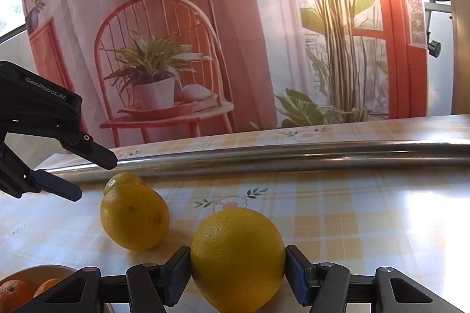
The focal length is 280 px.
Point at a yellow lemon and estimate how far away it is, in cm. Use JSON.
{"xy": [237, 255], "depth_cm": 11.7}
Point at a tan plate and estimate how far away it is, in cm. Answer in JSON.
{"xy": [35, 275], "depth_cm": 17.1}
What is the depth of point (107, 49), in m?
0.67
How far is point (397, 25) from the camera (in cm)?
45.6
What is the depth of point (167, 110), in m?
0.74
